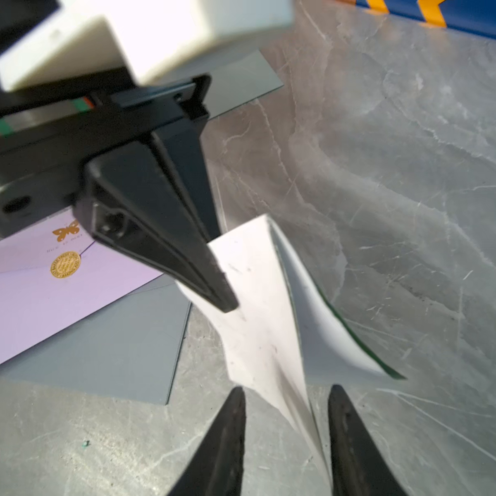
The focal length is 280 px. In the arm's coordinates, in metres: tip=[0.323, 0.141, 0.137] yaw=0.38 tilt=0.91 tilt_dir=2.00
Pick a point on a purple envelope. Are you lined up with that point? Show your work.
Purple envelope: at (4, 304)
Spot straight below the gripper: (299, 392)
Gap right in the image ≈ -0.249 m
Gap up in the image ≈ 0.061 m
Image right, in the arm's axes = (cos(yaw), sin(yaw)) = (cos(0.38), sin(0.38)) = (0.929, 0.371)
Image up, in the arm's axes = (-sin(yaw), cos(yaw)) = (-0.371, 0.929)
Move = gap right · image right + gap up · image up = -0.249 · (0.929, 0.371) + 0.061 · (-0.371, 0.929) = (-0.254, -0.036) m
New position = tip + move = (0.323, 0.141) + (-0.254, -0.036) = (0.069, 0.105) m
Distance to move = √((-0.254)² + (-0.036)²) = 0.257 m
Lined up (within 0.02 m)? 0.257 ≥ 0.02, so no
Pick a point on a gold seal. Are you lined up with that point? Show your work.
Gold seal: at (65, 264)
Spot straight below the gripper: (299, 392)
Gap right in the image ≈ -0.210 m
Gap up in the image ≈ 0.095 m
Image right, in the arm's axes = (cos(yaw), sin(yaw)) = (cos(0.38), sin(0.38)) = (0.929, 0.371)
Image up, in the arm's axes = (-sin(yaw), cos(yaw)) = (-0.371, 0.929)
Move = gap right · image right + gap up · image up = -0.210 · (0.929, 0.371) + 0.095 · (-0.371, 0.929) = (-0.230, 0.010) m
New position = tip + move = (0.323, 0.141) + (-0.230, 0.010) = (0.093, 0.151) m
Distance to move = √((-0.230)² + 0.010²) = 0.230 m
Lined up (within 0.02 m)? 0.230 ≥ 0.02, so no
